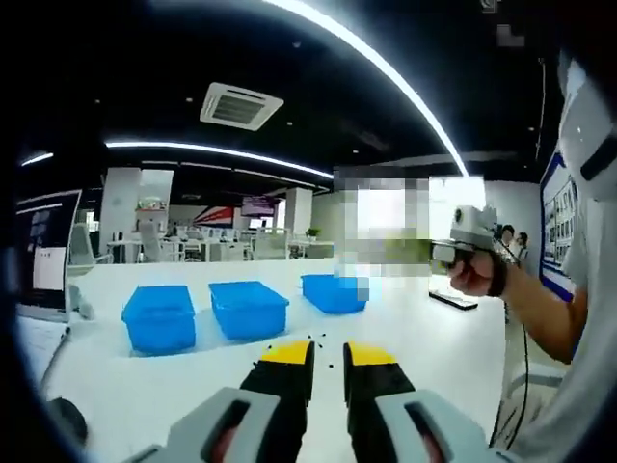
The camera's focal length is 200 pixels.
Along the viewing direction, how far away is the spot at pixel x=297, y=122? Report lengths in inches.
~103.3 inches.
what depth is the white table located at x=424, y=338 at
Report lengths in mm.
~311 millimeters.
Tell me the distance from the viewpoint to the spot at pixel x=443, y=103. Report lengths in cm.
~177.4 centimeters.
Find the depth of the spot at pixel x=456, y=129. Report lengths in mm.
~2279 millimeters.
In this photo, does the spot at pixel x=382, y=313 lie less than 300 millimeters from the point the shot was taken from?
No.
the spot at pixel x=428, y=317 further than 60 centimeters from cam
No.
